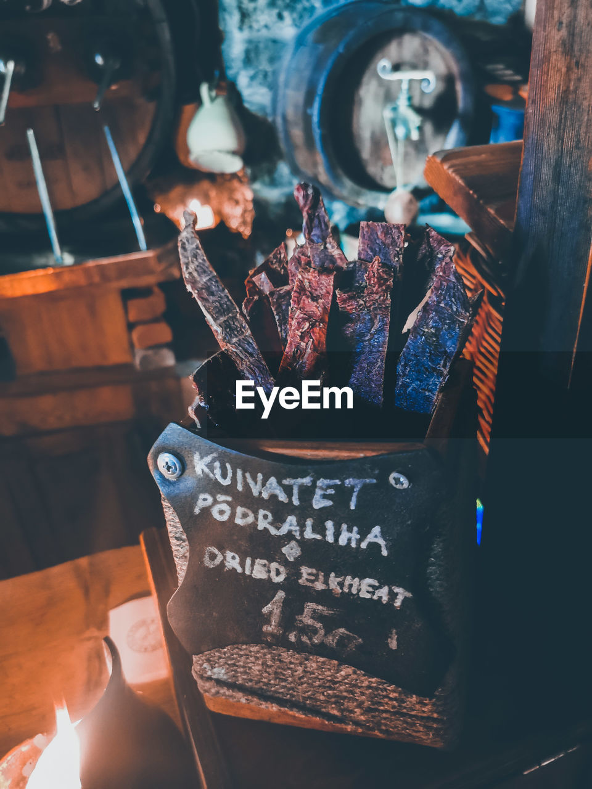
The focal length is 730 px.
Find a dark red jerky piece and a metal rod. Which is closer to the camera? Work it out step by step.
Dark red jerky piece: at (433, 331), depth ~ 40.5 cm
Metal rod: at (44, 196), depth ~ 92.0 cm
Depths: 40.5 < 92.0
Closer to the camera: dark red jerky piece
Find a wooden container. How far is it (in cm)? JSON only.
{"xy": [326, 574], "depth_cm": 40.3}
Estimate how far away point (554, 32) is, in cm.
40.2
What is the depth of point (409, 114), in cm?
97.5
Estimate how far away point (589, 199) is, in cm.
41.1
